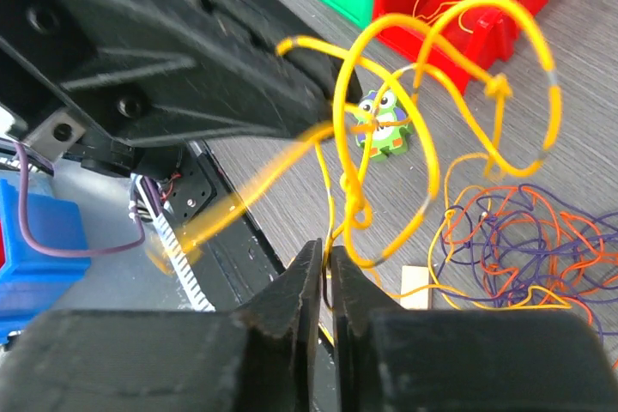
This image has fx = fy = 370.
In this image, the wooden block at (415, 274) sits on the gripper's right.
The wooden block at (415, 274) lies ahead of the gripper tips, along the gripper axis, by 81 mm.
